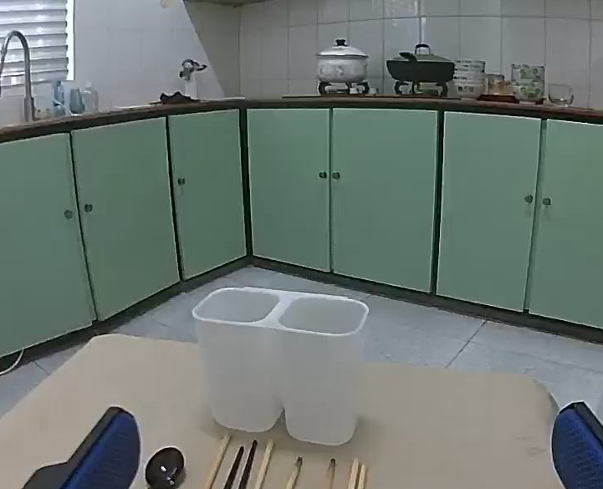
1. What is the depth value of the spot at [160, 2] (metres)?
About 2.336 metres.
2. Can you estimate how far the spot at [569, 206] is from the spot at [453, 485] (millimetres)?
About 1363 millimetres.
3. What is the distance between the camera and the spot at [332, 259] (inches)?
About 83.9 inches.
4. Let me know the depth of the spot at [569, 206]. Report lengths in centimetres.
About 148.0 centimetres.
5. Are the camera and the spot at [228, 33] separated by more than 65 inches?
Yes.
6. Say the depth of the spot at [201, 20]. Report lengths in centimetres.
About 256.8 centimetres.
